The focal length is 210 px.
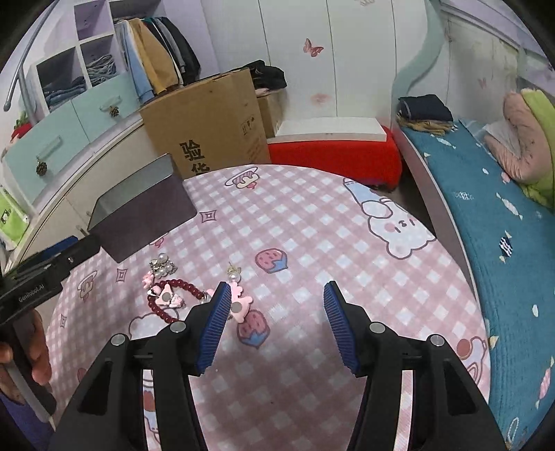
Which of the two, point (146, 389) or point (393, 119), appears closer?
point (146, 389)

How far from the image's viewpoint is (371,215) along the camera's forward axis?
213mm

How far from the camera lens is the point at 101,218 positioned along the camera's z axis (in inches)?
9.32

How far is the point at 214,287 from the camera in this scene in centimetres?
19.0

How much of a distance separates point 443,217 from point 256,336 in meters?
0.779

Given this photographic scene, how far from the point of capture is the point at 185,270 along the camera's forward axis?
20.9 cm

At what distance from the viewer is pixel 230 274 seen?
0.645 ft

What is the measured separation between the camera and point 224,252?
0.216 m

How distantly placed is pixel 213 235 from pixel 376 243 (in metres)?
0.173

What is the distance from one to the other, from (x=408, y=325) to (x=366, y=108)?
4.720ft

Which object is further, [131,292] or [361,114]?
[361,114]

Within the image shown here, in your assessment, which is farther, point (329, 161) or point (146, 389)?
point (329, 161)

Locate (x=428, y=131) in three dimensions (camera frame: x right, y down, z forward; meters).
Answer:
(0.836, -0.564, 0.880)

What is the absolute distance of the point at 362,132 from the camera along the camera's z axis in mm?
1028

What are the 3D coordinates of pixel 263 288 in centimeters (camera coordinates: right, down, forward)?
(-1.3, 4.8, 18.1)

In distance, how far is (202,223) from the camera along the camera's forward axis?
0.830ft

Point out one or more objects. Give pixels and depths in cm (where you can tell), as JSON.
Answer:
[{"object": "tin", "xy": [146, 208], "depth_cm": 22.3}, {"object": "pearl earring", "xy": [234, 274], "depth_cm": 19.6}, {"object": "bed", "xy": [486, 208]}, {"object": "red bench", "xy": [333, 156], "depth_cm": 111.3}, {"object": "red bead bracelet", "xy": [173, 295]}]

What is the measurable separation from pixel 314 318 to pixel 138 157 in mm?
995
